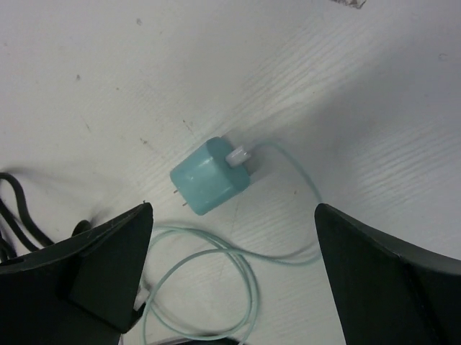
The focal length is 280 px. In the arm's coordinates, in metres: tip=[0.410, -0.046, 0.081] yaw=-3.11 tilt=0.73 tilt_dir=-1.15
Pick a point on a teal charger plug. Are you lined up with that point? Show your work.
Teal charger plug: pixel (207, 181)
Spot straight below the gripper: (264, 181)
Error right in the picture ≈ -0.035 m
Error up in the picture ≈ 0.004 m
Picture right, in the arm's axes = (cos(yaw), sin(yaw)) = (cos(-3.11), sin(-3.11)) = (-1.000, -0.032)
Picture up, in the arm's axes = (-sin(yaw), cos(yaw)) = (0.032, -1.000)
Move = error right * picture right + error up * picture up = -0.035 * (-1.000, -0.032) + 0.004 * (0.032, -1.000) = (0.035, -0.003) m
Goal = tip + move = (0.410, -0.046) + (0.035, -0.003) = (0.445, -0.049) m
Length of the move = sqrt(0.035^2 + (-0.003)^2) = 0.035 m
Lined up (within 0.02 m)? 0.035 >= 0.02, so no
